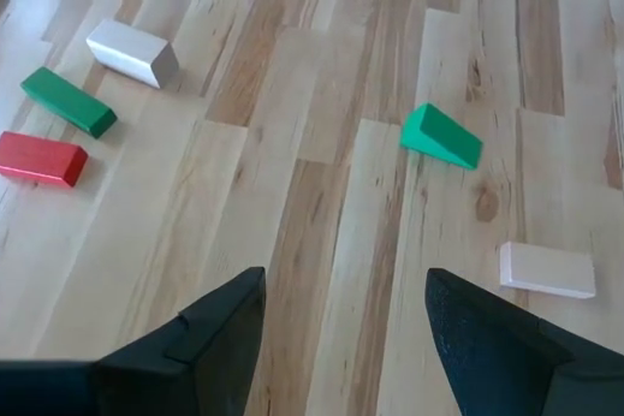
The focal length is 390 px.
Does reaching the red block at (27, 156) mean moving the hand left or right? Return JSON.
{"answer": "left"}

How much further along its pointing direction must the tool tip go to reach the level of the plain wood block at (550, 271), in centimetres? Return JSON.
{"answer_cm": 14.8}

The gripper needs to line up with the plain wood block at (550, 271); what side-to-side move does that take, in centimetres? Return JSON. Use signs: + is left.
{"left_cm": -15.4}

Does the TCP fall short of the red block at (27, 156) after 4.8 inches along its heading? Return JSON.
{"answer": true}

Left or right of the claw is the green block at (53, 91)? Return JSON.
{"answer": "left"}

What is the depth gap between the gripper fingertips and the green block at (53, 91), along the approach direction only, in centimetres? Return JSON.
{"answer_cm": 22.9}

